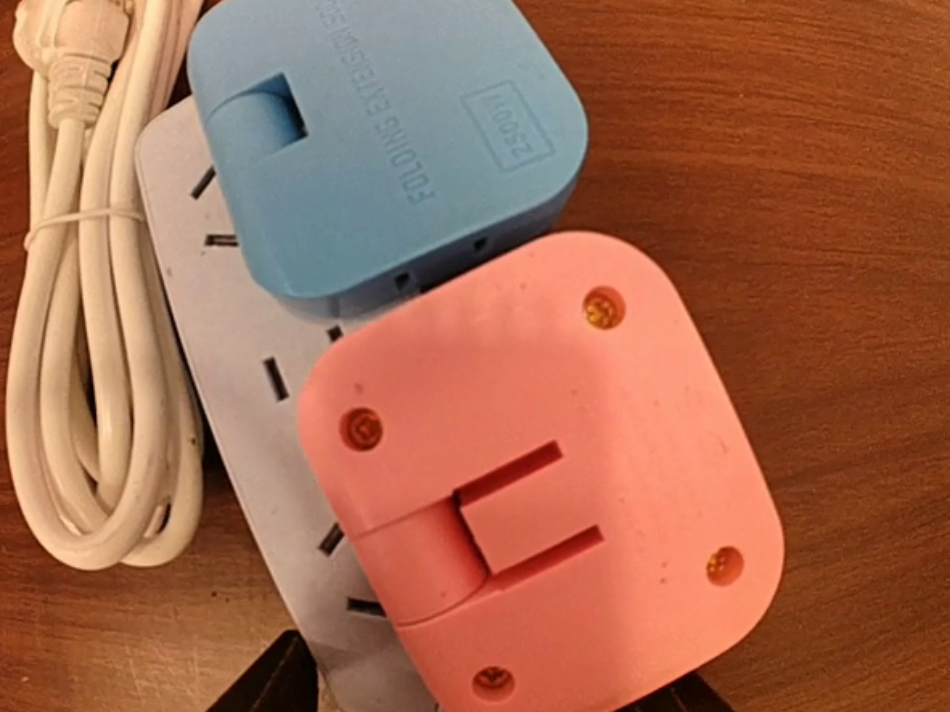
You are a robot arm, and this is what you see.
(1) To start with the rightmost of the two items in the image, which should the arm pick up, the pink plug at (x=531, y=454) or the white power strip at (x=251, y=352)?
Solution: the pink plug
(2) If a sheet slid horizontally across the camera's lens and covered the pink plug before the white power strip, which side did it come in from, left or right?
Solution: right
